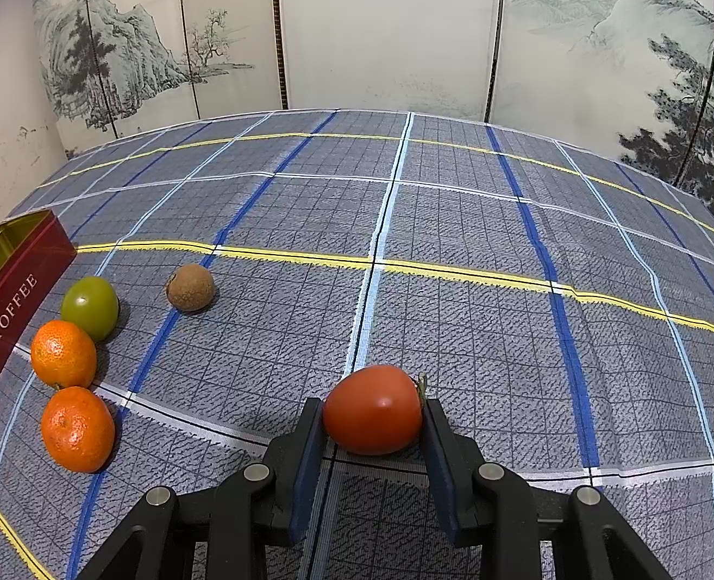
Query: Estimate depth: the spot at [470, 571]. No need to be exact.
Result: 3 in.
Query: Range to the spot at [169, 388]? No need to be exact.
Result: 5 in.
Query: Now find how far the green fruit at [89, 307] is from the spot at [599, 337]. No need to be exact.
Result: 11 in.
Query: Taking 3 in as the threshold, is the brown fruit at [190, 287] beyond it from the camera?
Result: Yes.
